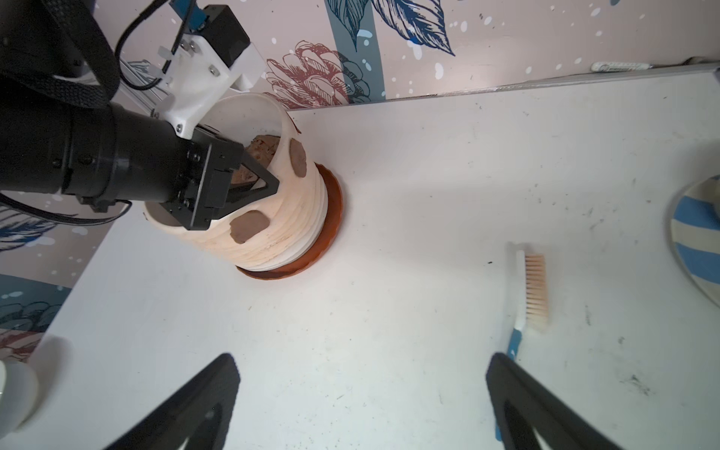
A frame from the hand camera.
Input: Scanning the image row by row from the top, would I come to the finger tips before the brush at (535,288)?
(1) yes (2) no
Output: (2) no
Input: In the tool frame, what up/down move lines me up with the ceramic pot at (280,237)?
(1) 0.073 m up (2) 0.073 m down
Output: (2) 0.073 m down
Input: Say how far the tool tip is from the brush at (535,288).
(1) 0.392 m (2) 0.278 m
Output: (2) 0.278 m
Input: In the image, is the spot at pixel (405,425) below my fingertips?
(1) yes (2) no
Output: (1) yes
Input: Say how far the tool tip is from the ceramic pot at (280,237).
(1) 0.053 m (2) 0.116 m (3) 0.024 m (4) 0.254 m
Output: (4) 0.254 m
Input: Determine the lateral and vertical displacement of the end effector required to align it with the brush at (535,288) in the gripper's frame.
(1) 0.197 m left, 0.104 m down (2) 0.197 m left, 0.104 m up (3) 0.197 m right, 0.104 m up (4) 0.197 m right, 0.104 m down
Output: (4) 0.197 m right, 0.104 m down
